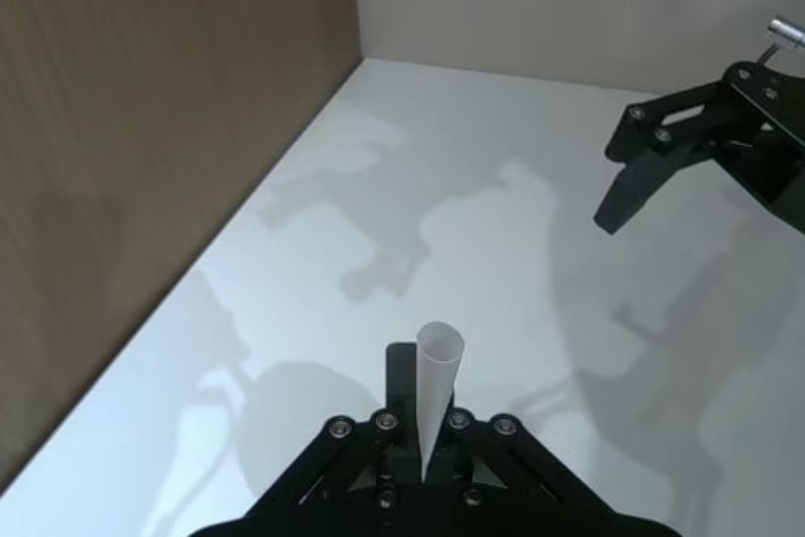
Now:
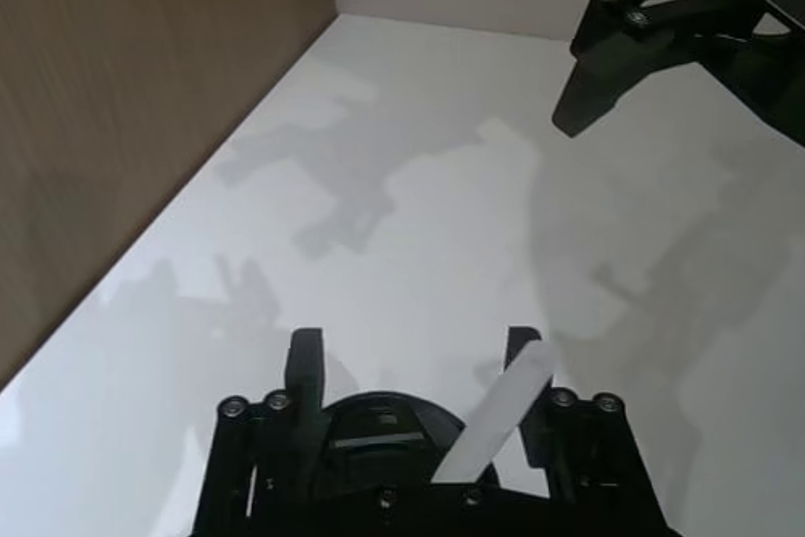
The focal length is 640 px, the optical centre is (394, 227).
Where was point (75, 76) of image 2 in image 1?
[141, 128]
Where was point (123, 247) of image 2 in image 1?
[173, 283]
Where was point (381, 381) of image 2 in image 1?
hidden
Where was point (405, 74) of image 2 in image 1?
[432, 120]
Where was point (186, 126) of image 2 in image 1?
[231, 170]
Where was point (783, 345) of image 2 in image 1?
[796, 385]
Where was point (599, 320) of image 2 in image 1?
[622, 358]
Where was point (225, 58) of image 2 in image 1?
[267, 106]
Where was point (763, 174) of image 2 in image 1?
[774, 221]
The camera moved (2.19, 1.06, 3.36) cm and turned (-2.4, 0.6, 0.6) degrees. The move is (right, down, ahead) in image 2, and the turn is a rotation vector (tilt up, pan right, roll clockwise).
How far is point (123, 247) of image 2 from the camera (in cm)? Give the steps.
Same point in image 1: (173, 283)
Lens distortion: small
Without the rotation = (173, 283) rotated by (2.4, -0.6, -0.6) degrees = (167, 259)
Disparity in x = 167 - 123 = 44 px
Pixels from centre = 167 - 394 = -227 px
Depth = (focal length · move right - pixels from centre · move ahead) / disparity = (640 · 2.19 - (-227) · 3.36) / 44 = (1401.6 - (-762.72)) / 44 = 2164.32 / 44 = 49.2 cm
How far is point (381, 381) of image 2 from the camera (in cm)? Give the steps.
Same point in image 1: hidden, so can't triangulate
Depth ≈ 39.4 cm
